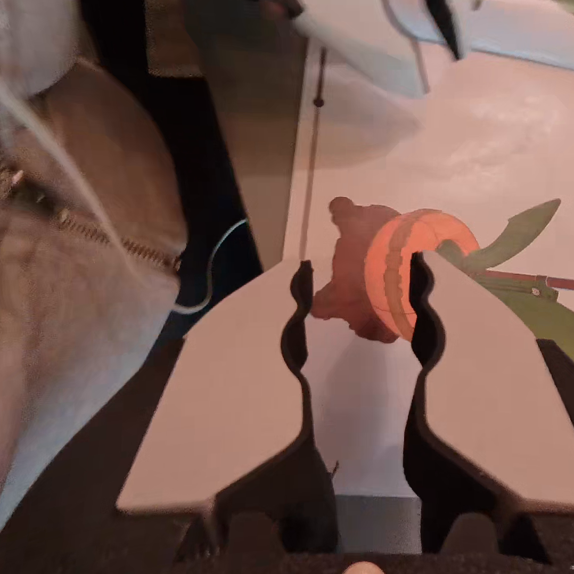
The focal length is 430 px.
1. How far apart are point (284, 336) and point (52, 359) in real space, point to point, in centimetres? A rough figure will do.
~11 cm
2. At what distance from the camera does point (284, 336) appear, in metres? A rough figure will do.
~0.09 m
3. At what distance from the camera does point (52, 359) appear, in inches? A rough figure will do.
~7 in
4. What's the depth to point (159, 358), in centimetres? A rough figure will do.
~9 cm
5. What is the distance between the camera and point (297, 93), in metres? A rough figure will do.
~0.19 m
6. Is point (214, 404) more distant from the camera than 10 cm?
no
